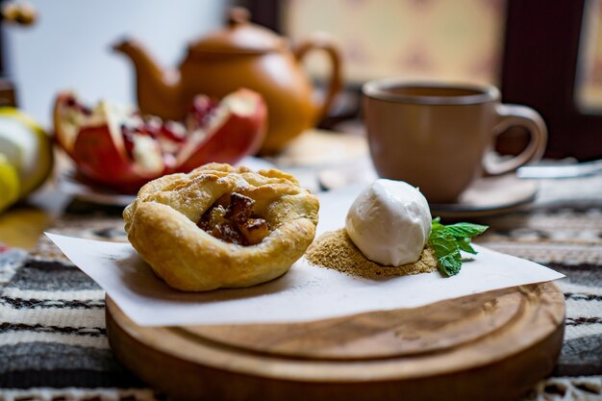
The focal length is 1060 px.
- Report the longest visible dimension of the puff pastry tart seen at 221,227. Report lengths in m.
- 0.100 meters
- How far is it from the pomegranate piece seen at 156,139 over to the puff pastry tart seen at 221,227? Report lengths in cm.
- 21.6 centimeters
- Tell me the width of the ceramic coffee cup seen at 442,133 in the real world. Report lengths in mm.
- 80 millimeters
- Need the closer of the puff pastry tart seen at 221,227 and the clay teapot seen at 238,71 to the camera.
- the puff pastry tart
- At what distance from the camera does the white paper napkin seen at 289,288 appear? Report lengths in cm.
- 55.6 centimeters
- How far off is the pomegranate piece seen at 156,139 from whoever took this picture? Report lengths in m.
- 0.764 meters
